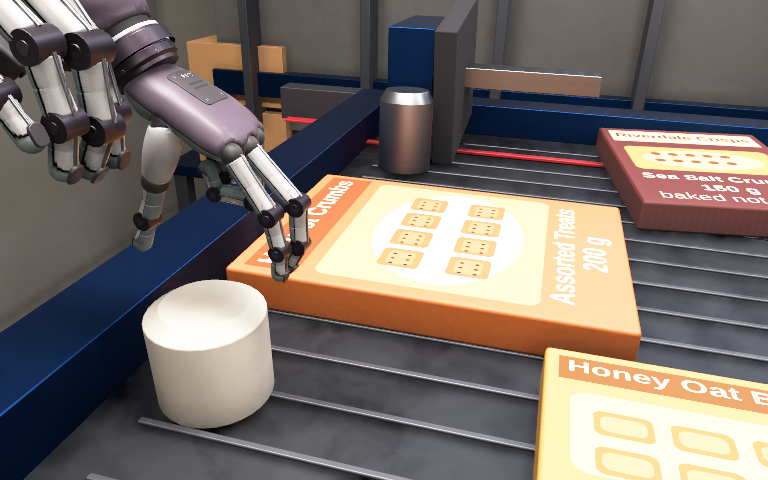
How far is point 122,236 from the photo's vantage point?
2.64 m

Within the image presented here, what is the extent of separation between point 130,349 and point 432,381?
305 mm

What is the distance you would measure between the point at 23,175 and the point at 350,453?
79.52 inches

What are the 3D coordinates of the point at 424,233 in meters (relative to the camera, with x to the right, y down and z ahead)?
(0.053, -0.009, 0.804)

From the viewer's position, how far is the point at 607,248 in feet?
2.54

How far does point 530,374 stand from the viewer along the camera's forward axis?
63.3 cm

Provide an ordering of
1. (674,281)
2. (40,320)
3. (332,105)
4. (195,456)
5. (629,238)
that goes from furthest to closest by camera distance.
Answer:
(332,105) > (629,238) > (674,281) > (40,320) > (195,456)

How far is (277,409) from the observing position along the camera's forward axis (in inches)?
22.79

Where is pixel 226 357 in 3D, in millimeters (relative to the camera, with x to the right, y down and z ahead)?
(-134, 100, 518)

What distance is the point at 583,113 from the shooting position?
134.8cm

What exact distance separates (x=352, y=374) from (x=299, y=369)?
0.06 m

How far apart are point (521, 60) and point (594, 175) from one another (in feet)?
2.47

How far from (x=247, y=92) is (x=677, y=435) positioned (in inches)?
70.35

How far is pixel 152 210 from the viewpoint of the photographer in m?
0.51

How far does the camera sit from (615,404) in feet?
1.70

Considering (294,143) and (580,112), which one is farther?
(580,112)

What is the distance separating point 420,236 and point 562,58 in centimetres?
122.0

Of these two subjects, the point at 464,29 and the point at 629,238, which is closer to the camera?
the point at 629,238

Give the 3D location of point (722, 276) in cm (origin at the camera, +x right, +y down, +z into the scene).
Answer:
(46.2, 5.0, 83.1)

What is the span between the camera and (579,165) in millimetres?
1227

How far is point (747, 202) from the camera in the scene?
922 millimetres

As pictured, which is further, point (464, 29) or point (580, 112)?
point (580, 112)

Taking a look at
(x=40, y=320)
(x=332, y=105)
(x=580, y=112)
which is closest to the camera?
(x=40, y=320)
